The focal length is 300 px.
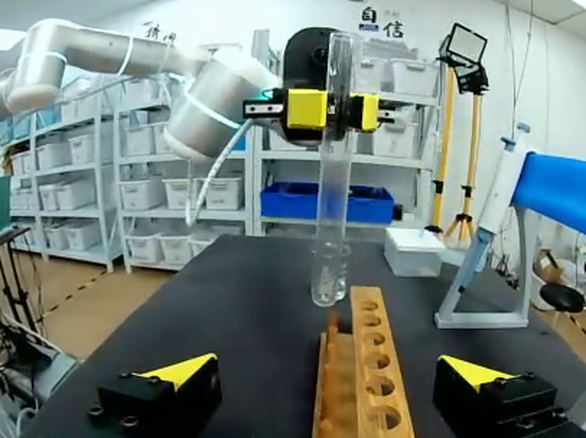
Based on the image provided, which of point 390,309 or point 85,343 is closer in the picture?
point 390,309

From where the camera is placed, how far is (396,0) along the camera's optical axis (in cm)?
198.0

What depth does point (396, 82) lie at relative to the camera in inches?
67.21

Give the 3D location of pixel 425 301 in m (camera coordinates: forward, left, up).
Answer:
(0.462, -0.220, -0.137)

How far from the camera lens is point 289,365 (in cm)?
32.6

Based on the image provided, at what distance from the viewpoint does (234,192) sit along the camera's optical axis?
2.108 metres

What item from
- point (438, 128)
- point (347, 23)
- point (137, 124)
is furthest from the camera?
point (137, 124)

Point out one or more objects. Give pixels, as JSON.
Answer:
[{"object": "glass tube", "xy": [334, 133]}]

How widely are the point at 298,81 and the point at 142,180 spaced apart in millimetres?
2206

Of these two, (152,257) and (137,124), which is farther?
(137,124)

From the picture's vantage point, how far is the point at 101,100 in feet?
6.684

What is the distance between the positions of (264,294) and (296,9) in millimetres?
2517

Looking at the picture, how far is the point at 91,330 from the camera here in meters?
1.527

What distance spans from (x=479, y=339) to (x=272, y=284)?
363mm

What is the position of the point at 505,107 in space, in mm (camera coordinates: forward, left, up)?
(2016, -1762, 1030)

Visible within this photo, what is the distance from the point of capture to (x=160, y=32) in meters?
2.353

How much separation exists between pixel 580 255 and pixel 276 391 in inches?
120.03

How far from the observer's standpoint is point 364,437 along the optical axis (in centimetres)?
14.2
